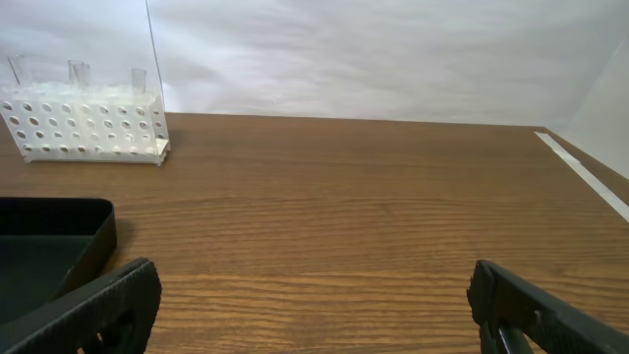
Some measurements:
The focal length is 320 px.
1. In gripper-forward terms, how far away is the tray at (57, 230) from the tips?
151 mm
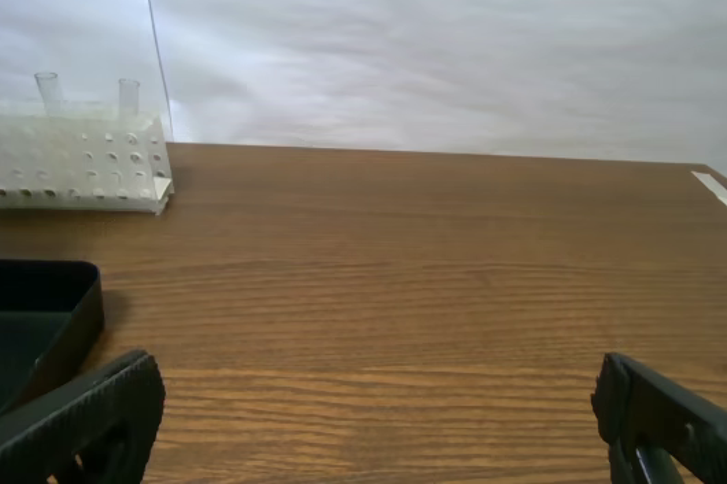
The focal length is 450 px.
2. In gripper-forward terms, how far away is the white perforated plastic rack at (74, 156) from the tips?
298 mm
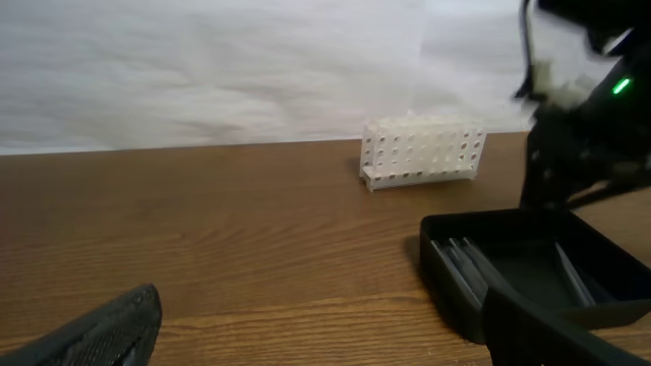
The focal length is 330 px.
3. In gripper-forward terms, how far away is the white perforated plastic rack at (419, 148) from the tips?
377 mm
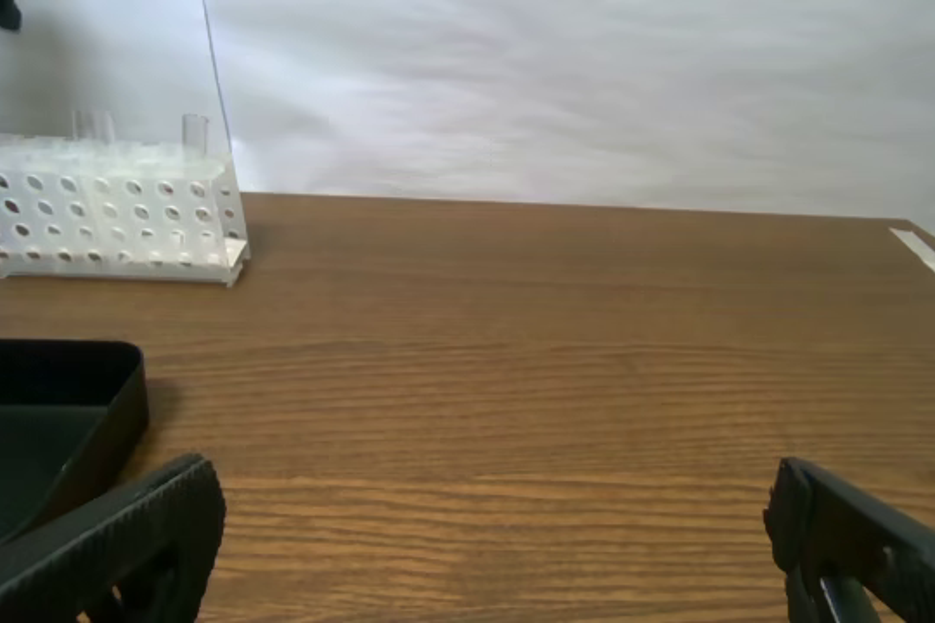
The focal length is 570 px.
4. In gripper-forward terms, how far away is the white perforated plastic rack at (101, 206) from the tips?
296 mm
